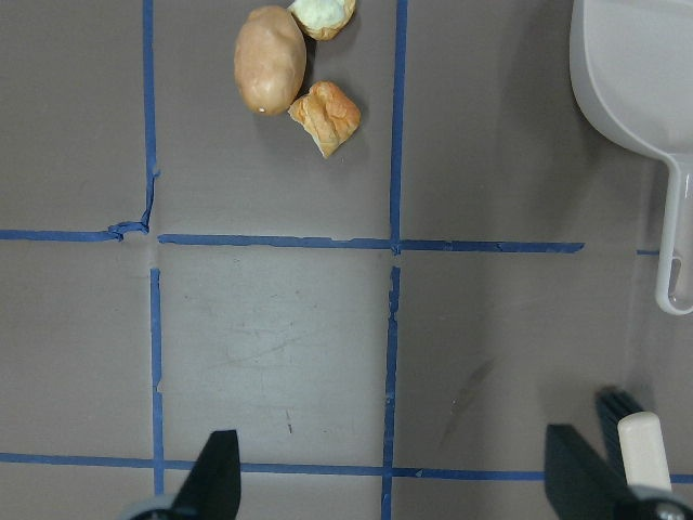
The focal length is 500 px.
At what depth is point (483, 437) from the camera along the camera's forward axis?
20.21 inches

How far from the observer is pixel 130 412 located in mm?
518

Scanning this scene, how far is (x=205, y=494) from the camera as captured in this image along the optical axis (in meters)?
0.108

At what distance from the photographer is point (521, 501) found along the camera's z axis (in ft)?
1.709

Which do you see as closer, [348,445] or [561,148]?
[561,148]

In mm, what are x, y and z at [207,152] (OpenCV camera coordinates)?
(-139, -103, 483)

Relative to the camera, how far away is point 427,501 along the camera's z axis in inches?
20.62

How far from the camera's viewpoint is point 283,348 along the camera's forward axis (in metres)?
0.506

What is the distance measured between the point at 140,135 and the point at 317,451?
36.1 cm

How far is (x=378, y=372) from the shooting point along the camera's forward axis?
1.664 ft

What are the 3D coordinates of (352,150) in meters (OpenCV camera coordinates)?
(0.001, -0.104, 0.480)

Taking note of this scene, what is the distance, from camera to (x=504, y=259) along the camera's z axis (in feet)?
1.605

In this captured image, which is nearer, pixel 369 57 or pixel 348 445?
pixel 369 57

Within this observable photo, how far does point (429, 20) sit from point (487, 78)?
7.6 centimetres

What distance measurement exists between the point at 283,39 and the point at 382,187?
158 millimetres

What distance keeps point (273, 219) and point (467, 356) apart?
237 mm

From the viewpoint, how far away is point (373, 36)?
466mm

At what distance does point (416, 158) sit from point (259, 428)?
12.43 inches

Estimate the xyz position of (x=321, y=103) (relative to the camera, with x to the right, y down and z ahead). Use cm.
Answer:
(-2.7, -13.7, 44.3)

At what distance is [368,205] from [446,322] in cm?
14.0
